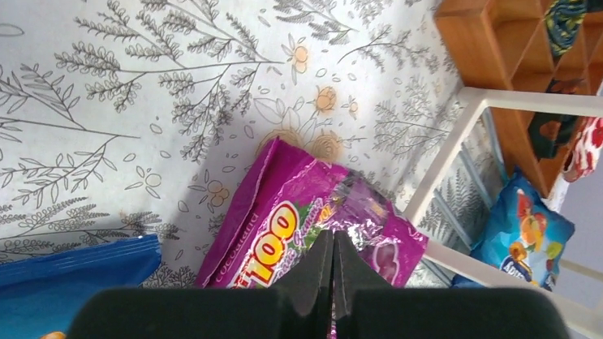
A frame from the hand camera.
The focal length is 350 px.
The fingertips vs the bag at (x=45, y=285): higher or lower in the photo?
Higher

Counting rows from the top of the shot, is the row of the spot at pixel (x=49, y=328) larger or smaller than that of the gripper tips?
Larger

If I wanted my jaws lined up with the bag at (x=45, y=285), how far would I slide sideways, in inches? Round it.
Left 5 in

